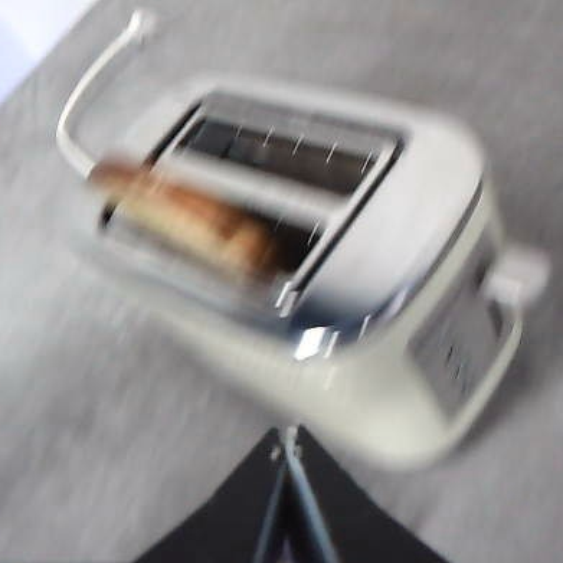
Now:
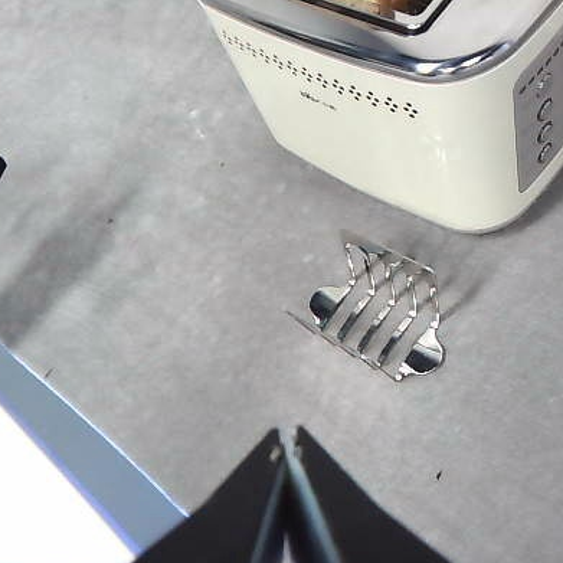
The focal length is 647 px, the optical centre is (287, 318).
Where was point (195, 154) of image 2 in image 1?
[118, 362]
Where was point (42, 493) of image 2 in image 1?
out of view
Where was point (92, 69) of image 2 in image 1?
[23, 268]
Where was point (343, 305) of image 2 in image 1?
hidden
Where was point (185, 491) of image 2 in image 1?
out of view
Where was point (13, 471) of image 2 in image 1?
out of view
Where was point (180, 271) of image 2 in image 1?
[96, 505]
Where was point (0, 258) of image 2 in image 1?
out of view
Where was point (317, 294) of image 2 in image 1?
hidden
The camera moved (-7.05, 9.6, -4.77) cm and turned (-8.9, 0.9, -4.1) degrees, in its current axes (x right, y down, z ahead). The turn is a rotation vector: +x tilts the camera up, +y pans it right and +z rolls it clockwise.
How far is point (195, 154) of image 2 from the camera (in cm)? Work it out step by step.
Match in image 1: (118, 362)
Lens distortion: small
Corrected for the turn = (118, 362) rotated by (8.9, -0.9, 4.1) degrees = (107, 249)
Shift in y = 249 − 154 = 95 px
Pixels from centre = 249 − 318 = -69 px
Depth = (focal length × move down − pixels from centre × move ahead) / shift = (647 × 9.6 − (-69) × (-4.77)) / 95 = (6211.2 − 329.13) / 95 = 5882.07 / 95 = 61.9 cm
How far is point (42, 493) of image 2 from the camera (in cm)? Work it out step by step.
Match in image 1: out of view, so can't triangulate
Depth ≈ 52.7 cm
